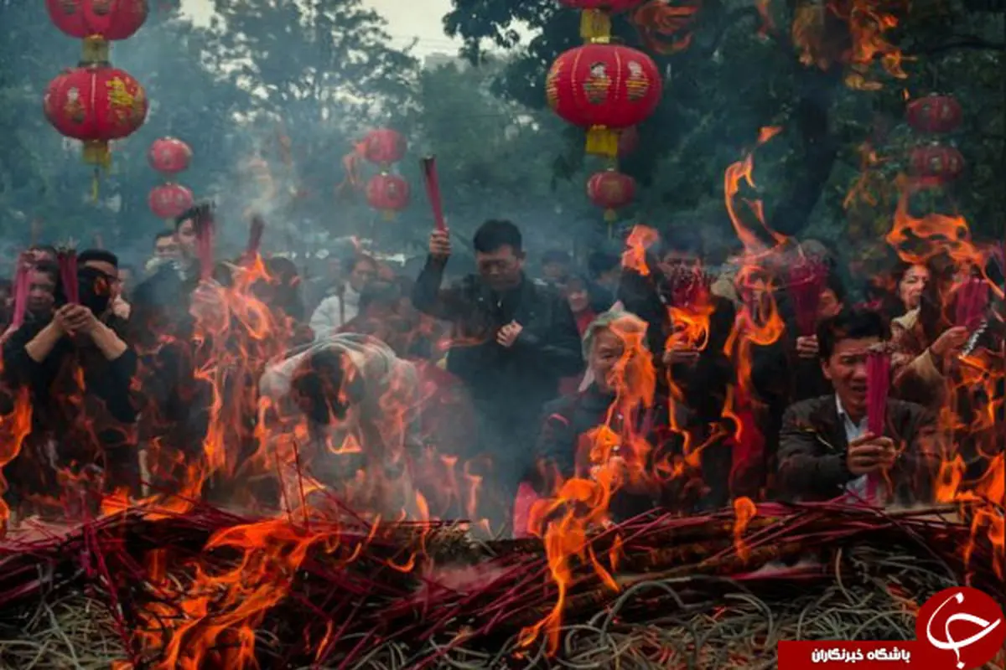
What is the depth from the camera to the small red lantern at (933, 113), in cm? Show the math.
Edges: (905, 113), (962, 113)
Physical span parallel to the image plane ≈ 34.6 cm
Span in the image = 962 - 905 = 57 px
Focal length ≈ 1420 px
Depth = focal length · physical span / span in the image = 1420 · 34.6 / 57 = 862.0 cm
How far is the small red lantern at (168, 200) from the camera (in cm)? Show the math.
Edges: (147, 200), (194, 200)
Physical span parallel to the image plane ≈ 33.4 cm
Span in the image = 194 - 147 = 47 px
Depth = focal length · physical span / span in the image = 1420 · 33.4 / 47 = 1009.1 cm
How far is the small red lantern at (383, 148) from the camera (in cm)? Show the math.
Edges: (360, 144), (406, 144)
Physical span parallel to the image plane ≈ 30.7 cm
Span in the image = 406 - 360 = 46 px
Depth = focal length · physical span / span in the image = 1420 · 30.7 / 46 = 947.7 cm
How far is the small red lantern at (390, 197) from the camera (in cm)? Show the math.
Edges: (387, 172), (388, 216)
Physical span parallel to the image plane ≈ 30.6 cm
Span in the image = √((388 - 387)² + (216 - 172)²) = 44 px
Depth = focal length · physical span / span in the image = 1420 · 30.6 / 44 = 987.5 cm
